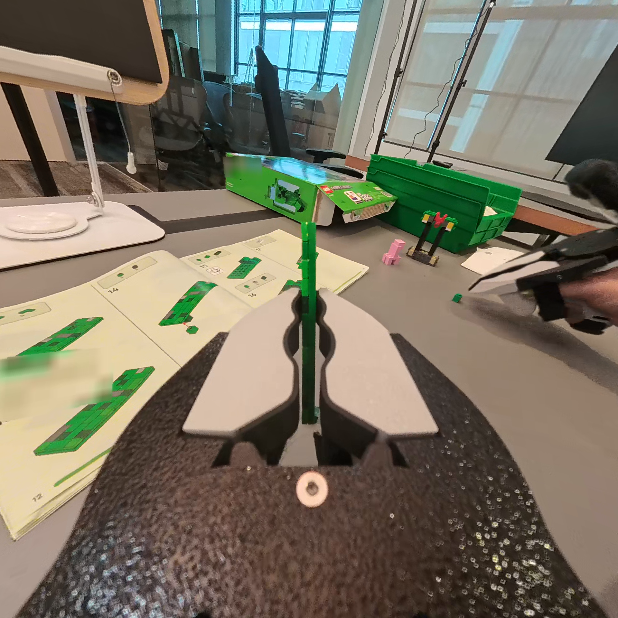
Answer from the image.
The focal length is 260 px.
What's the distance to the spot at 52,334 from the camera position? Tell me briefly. The depth is 0.200 m.
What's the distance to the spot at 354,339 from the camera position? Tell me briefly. The depth is 0.093 m.
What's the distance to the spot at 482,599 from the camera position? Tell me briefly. The depth is 0.038 m.
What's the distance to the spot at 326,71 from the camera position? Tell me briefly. The depth is 3.923 m.
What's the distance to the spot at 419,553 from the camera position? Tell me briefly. The depth is 0.042 m.
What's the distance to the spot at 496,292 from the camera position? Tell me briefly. The depth is 0.326 m.
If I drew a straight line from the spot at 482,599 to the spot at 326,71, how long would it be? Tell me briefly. Around 5.323 m, point to point.
